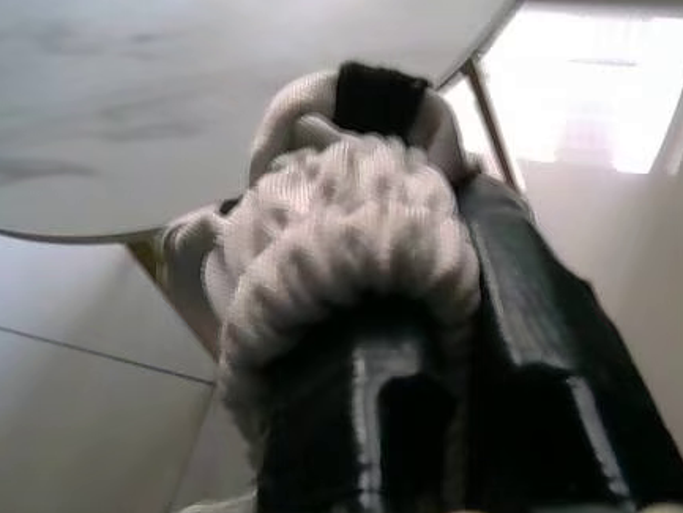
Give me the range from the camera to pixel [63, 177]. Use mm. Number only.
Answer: 420
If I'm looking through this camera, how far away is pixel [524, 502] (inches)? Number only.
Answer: 3.2
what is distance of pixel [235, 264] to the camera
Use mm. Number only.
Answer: 73
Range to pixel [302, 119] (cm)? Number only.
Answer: 9.7
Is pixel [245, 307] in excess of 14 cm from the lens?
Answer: no
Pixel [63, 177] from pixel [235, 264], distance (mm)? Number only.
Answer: 388
